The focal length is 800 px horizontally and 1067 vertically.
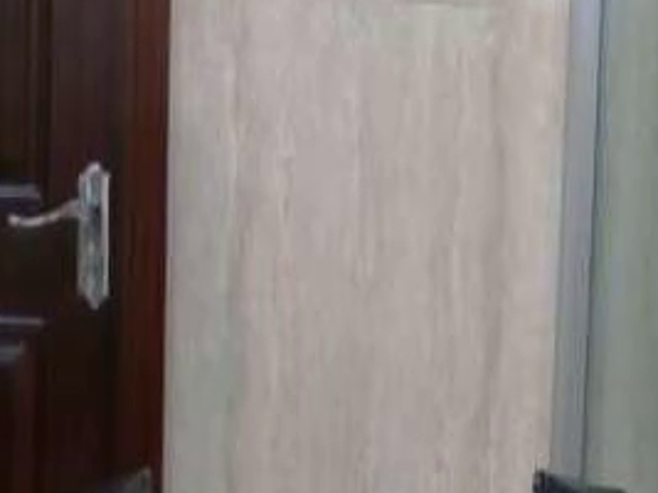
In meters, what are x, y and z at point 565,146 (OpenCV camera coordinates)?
(0.313, -0.100, 1.060)

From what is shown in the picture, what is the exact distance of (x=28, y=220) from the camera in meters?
1.114

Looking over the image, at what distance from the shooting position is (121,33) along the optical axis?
1.017 meters

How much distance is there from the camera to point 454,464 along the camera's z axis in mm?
1074

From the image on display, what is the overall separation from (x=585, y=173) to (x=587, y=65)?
4.13 inches

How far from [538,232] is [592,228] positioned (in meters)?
0.069

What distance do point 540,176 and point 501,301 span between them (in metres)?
0.136

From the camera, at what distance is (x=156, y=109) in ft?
3.308

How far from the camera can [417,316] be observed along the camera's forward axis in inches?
41.85

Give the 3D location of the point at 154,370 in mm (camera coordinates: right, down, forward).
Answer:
(-225, 119, 1020)

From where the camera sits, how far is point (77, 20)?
1.114 meters

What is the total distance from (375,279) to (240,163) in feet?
0.695

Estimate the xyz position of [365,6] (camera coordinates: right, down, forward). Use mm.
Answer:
(48, -237, 1041)

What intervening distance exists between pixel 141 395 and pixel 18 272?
0.837 feet

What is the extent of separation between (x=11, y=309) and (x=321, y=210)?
46.3 centimetres

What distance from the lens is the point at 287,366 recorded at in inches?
41.46

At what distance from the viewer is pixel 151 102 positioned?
100.8cm

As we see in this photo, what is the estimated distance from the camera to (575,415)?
3.443ft
